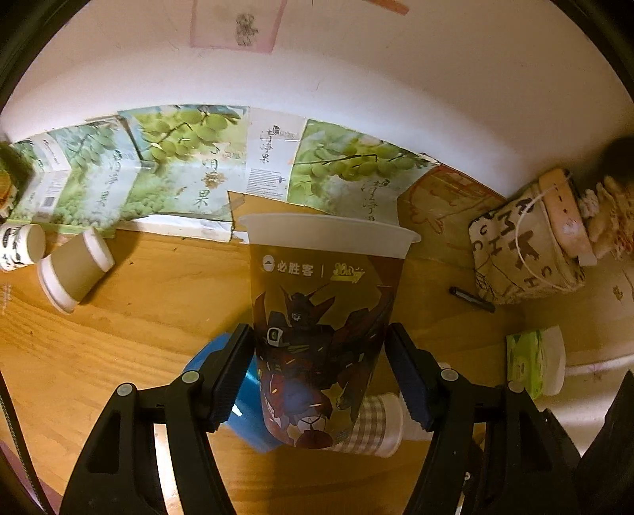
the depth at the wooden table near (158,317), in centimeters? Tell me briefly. Maybe 21.0 cm.
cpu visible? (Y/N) N
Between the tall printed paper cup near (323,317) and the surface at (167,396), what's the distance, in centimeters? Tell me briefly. Approximately 6.2 cm.
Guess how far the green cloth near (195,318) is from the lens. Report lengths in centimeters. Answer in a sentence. No green cloth in view, so I can't say.
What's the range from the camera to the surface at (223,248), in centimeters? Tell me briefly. About 25.1 cm from the camera.
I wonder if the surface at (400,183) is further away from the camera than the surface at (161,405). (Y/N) Y
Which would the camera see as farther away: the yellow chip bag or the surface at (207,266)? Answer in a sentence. This image doesn't seem to have a yellow chip bag in it.
